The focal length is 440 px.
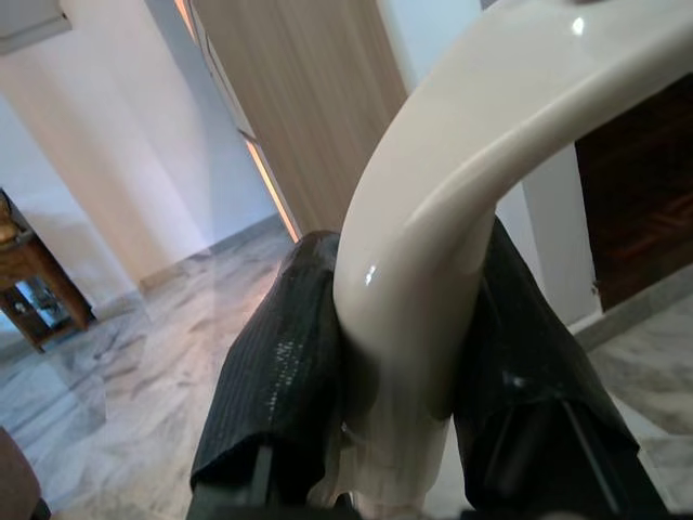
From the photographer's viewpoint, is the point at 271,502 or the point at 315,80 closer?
the point at 271,502

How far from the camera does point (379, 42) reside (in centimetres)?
107.6

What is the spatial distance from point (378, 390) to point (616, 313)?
3.702 feet

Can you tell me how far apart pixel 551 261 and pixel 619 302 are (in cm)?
22.8

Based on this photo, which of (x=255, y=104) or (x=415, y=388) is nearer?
(x=415, y=388)

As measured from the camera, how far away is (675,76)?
68mm

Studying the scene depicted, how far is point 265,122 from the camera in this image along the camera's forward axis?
3.561 feet

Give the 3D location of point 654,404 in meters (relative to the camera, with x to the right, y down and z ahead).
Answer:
(0.627, 0.312, 0.895)

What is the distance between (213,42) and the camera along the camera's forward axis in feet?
3.27

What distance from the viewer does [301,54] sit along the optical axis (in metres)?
1.04

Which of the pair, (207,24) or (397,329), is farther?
(207,24)

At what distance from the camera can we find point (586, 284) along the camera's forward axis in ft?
3.18

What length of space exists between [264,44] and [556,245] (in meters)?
0.79

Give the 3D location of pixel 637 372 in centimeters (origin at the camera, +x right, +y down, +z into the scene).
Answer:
(63.4, 26.3, 95.9)

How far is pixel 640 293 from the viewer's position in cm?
101.3

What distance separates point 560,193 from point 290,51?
26.94 inches

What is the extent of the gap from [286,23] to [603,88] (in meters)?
1.08

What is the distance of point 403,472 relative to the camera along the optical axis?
0.281ft

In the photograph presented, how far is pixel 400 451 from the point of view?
8.0 centimetres

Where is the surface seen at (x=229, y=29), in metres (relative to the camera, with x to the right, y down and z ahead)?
(-0.271, -0.505, 0.992)

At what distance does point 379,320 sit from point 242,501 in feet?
0.15
